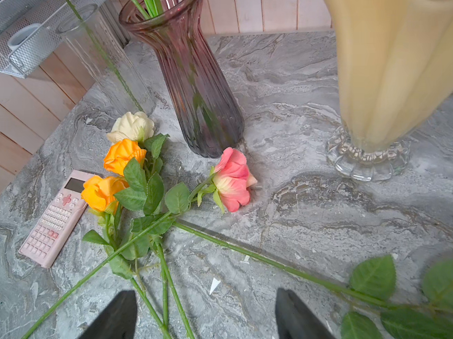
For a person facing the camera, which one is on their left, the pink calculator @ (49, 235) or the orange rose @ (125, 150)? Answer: The orange rose
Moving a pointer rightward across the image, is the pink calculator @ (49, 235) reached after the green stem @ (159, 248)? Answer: No
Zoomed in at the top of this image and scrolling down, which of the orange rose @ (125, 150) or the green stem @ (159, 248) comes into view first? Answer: The orange rose
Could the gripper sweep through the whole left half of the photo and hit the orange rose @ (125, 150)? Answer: Yes
